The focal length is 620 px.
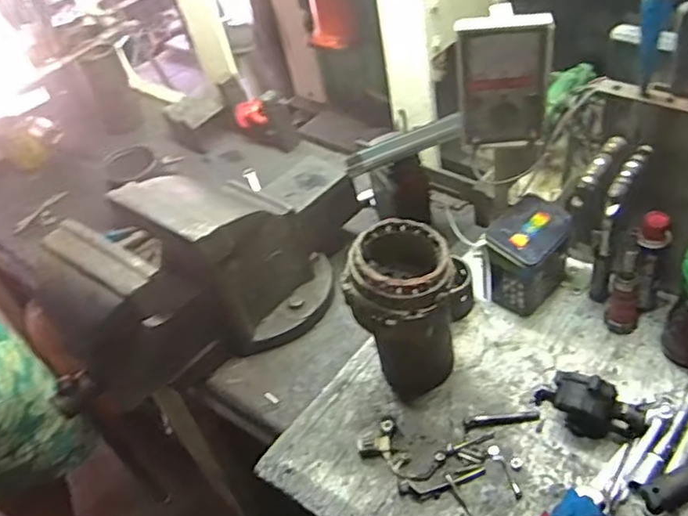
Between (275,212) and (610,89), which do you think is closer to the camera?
(610,89)

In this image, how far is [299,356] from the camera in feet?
3.442

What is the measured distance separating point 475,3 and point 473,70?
0.568 m

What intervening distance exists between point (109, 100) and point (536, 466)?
4.587 ft

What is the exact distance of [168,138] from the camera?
61.31 inches

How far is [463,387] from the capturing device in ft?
2.931

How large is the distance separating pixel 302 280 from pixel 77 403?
0.382 m

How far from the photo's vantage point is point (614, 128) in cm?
85.2

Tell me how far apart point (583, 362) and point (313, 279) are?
0.480 meters

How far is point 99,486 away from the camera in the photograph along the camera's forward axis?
174.4 cm

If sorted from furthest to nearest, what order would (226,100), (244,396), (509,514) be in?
(226,100) > (244,396) > (509,514)

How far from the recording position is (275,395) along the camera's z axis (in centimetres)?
98.6

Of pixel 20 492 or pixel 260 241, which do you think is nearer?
pixel 260 241

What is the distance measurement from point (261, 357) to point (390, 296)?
0.369 m

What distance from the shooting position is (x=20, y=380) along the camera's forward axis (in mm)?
1332

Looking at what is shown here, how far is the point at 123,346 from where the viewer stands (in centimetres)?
93.4

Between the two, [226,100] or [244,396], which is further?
[226,100]

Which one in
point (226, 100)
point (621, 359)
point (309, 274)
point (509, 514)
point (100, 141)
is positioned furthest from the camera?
point (100, 141)

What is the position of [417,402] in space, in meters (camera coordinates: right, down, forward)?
(0.109, 0.212, 0.890)

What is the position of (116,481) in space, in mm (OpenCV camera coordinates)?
(-608, 612, 1760)

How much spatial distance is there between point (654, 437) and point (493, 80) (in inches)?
20.24

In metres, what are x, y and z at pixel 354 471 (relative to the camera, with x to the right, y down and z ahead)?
(0.016, 0.290, 0.832)

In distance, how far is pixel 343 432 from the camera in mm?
880
